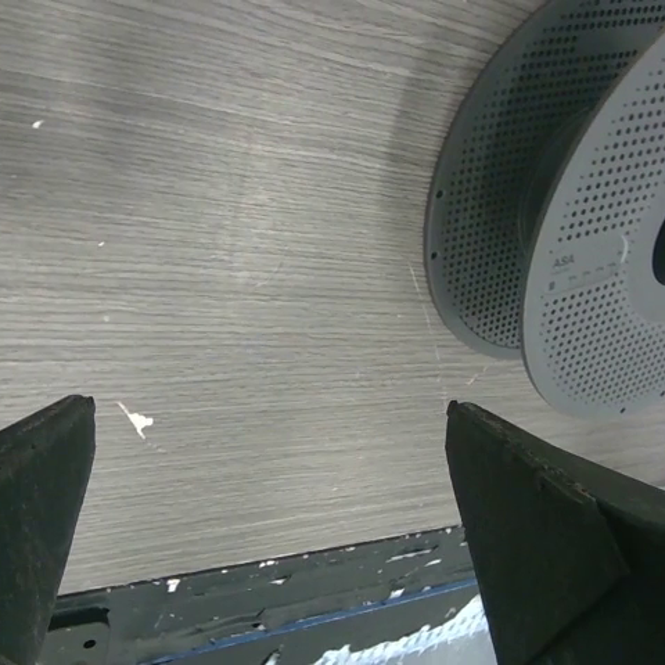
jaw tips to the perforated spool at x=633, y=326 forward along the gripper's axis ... 3.7 inches.
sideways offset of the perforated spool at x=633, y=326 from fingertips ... 6.5 inches to the right.
